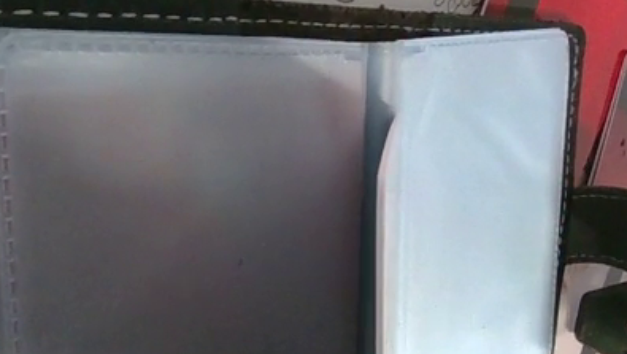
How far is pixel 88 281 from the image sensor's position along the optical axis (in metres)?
0.079

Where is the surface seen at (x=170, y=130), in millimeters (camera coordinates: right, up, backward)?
(-17, 5, -83)

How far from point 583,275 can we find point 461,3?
0.099 metres

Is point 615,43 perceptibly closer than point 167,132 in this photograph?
No

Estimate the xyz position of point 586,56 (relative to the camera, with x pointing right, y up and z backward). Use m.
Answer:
(0.070, 0.031, -0.171)

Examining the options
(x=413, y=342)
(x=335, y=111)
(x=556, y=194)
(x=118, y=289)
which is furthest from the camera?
(x=556, y=194)

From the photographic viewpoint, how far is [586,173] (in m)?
0.184

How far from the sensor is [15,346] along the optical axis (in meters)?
0.075

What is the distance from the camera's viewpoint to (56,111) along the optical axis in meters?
0.073

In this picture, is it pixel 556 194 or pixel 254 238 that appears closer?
pixel 254 238

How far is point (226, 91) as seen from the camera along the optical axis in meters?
0.087

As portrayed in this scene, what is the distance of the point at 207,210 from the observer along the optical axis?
8.9cm

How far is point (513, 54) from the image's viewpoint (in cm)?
13.3

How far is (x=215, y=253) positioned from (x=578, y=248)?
0.106 metres

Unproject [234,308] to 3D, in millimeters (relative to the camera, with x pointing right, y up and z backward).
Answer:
(-11, -18, -94)

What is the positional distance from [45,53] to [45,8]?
0.037ft

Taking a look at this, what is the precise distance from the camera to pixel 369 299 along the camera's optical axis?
113mm

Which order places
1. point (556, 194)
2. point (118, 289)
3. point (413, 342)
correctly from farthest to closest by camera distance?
1. point (556, 194)
2. point (413, 342)
3. point (118, 289)

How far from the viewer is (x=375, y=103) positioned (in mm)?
110

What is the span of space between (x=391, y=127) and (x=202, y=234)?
0.038 metres

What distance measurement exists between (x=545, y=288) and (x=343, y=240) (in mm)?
69

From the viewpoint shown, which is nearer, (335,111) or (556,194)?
(335,111)
